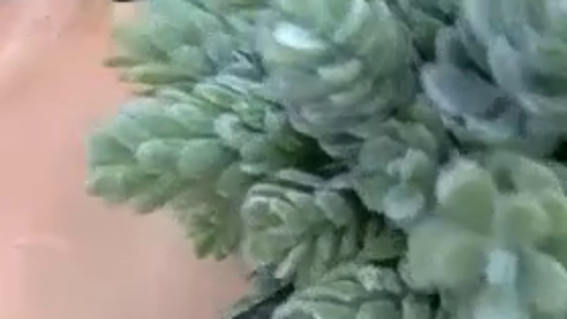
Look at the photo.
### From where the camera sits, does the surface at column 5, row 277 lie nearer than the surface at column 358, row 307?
no

